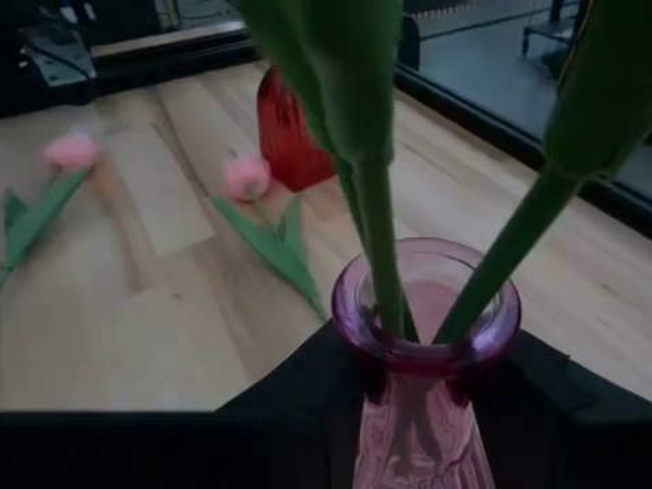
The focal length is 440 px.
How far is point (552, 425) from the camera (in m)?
0.06
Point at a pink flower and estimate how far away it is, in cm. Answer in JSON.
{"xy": [245, 170], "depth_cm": 33.3}
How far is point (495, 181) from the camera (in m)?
0.36
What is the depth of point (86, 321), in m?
0.26
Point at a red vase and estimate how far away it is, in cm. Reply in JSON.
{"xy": [299, 160], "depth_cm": 34.0}
